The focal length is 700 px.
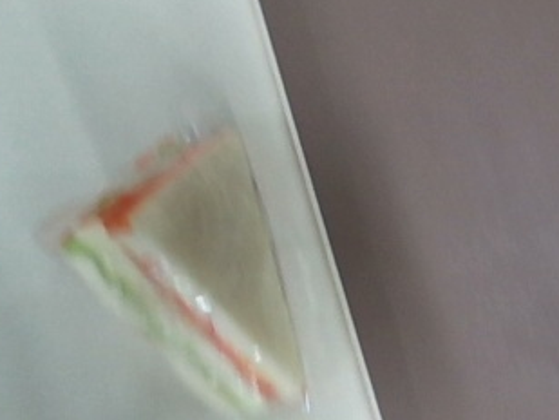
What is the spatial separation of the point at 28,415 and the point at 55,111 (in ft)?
0.548

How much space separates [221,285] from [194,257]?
2.1 cm

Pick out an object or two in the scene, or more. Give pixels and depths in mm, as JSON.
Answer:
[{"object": "tray", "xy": [0, 120], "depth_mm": 408}]

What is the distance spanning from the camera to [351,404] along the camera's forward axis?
1.199 ft

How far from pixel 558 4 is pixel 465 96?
6.8 centimetres

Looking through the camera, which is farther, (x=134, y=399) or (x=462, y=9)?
(x=134, y=399)

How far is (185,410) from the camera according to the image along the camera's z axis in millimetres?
383

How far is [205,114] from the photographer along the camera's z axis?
1.265 ft

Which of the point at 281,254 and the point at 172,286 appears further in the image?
the point at 281,254

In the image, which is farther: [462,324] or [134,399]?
[134,399]

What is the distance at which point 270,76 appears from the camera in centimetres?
37.9

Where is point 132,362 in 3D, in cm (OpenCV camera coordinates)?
(-7.8, 8.3, 38.9)

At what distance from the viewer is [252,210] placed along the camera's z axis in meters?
0.370

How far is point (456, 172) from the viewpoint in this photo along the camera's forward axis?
36.0 centimetres

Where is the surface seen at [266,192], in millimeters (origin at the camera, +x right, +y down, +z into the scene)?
(-6, -9, 379)

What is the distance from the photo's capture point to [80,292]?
39.6cm

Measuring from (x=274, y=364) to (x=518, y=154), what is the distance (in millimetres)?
166

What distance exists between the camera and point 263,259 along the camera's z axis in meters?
0.365
